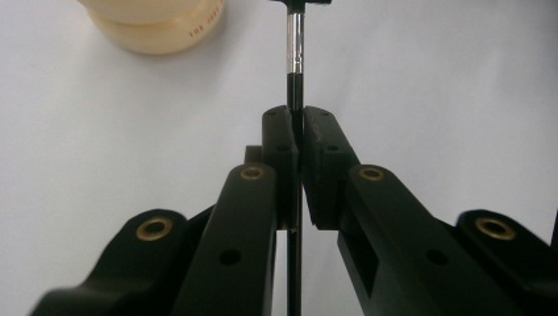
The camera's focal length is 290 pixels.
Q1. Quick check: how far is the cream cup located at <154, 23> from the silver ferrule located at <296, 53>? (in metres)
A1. approx 0.135 metres

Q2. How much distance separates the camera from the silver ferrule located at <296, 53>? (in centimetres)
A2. 10.0 centimetres from the camera.

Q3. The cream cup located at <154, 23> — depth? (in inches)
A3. I'd say 7.4 inches.

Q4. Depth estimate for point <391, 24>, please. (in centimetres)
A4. That's 24.8 centimetres.

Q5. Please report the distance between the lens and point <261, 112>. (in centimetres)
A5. That's 21.8 centimetres.

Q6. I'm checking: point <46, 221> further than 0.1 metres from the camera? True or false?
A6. true

